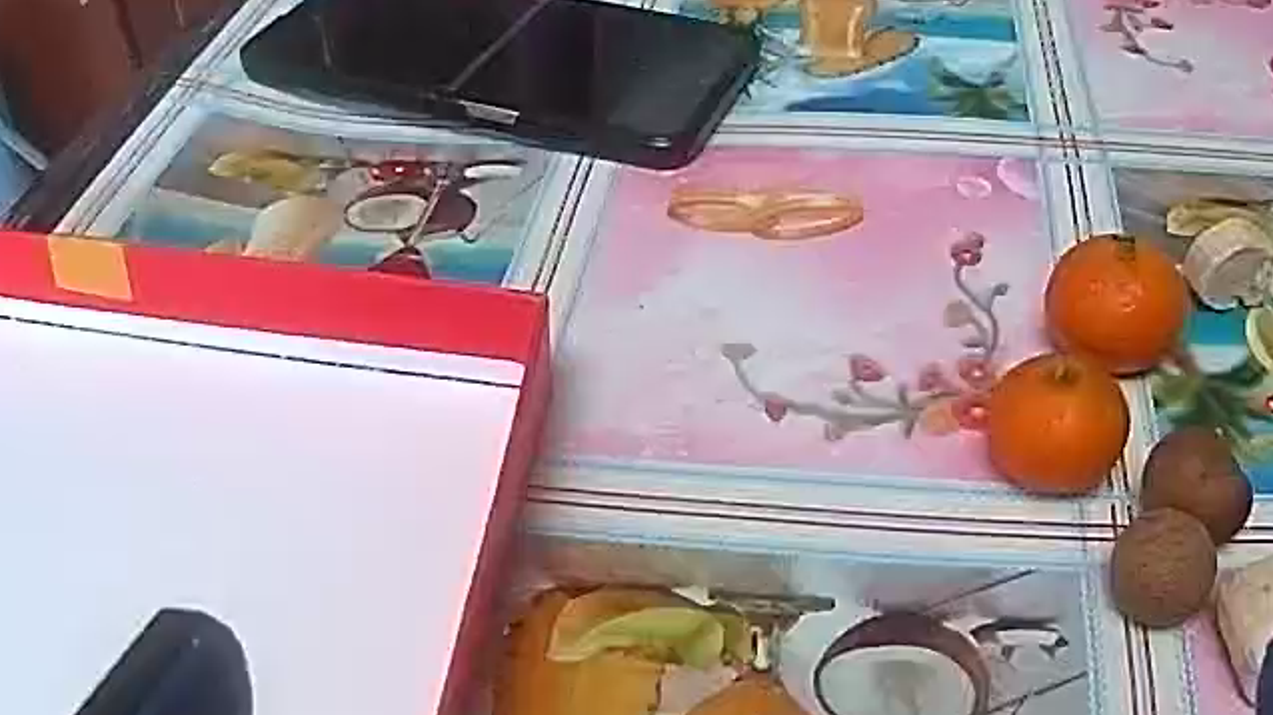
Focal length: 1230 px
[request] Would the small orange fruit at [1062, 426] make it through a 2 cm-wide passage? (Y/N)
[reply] N.
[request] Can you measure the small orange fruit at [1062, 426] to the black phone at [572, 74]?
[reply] It's about 20 cm.
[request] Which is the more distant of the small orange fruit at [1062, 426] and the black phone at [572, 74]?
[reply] My answer is the black phone.
